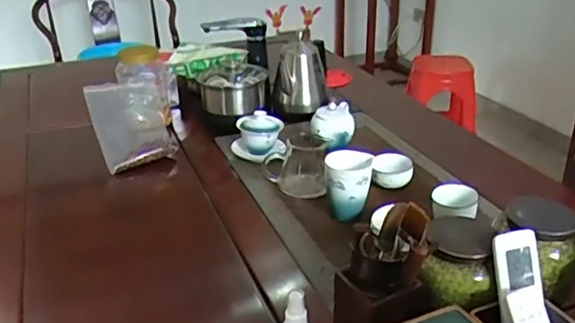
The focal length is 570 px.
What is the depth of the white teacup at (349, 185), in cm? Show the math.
Opposite edges: (349, 149), (349, 221)
Physical size ≈ 12.0 cm
Size in pixels = 221 - 149 = 72 px
Distance from the camera = focal length × physical size / size in pixels = 570 × 12.0 / 72 = 95.0 cm
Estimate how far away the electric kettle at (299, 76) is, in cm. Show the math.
Opposite edges: (304, 29), (304, 114)
Physical size ≈ 20.5 cm
Size in pixels = 114 - 29 = 85 px
Distance from the camera = focal length × physical size / size in pixels = 570 × 20.5 / 85 = 137.5 cm
